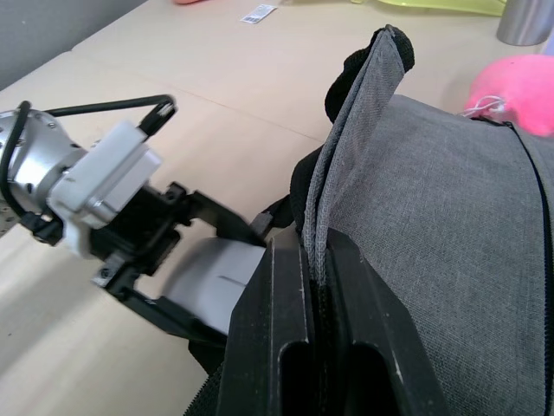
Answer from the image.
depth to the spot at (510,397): 4in
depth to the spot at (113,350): 10in
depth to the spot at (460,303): 4in
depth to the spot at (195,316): 8in
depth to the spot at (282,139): 14in
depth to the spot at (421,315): 4in
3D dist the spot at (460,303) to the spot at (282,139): 11in
